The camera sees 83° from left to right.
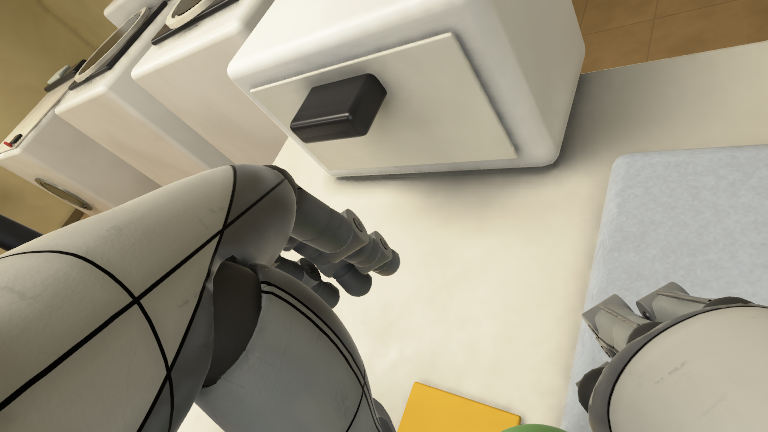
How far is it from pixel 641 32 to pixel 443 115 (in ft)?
5.606

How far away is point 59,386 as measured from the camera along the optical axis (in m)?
0.051

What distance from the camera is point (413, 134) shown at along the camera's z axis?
0.605 m

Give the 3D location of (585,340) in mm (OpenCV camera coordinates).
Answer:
(179, 111, 389)

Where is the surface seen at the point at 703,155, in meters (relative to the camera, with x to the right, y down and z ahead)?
(0.307, -0.058, 0.421)

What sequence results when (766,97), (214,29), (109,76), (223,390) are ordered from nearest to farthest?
(223,390) < (766,97) < (214,29) < (109,76)

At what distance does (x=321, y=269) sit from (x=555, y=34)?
0.482m

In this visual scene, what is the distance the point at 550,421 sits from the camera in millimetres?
416

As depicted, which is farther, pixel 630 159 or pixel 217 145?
pixel 217 145

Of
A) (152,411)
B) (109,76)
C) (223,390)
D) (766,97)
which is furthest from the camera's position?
(109,76)

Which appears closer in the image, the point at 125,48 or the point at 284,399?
the point at 284,399

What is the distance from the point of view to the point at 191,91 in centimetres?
160.6

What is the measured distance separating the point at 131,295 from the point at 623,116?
24.54 inches

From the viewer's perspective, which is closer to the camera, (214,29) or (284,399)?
(284,399)

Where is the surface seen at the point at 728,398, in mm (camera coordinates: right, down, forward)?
(81, 43, 103)

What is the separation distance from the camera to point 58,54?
14.860 ft

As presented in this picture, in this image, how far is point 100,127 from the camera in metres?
2.301

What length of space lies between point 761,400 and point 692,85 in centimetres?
56.1

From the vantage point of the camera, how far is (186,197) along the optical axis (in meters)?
0.092

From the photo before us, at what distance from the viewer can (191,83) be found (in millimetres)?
1556

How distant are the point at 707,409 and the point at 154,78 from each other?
1.868m

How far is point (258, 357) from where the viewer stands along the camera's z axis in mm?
81

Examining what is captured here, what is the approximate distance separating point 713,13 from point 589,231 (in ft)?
5.638
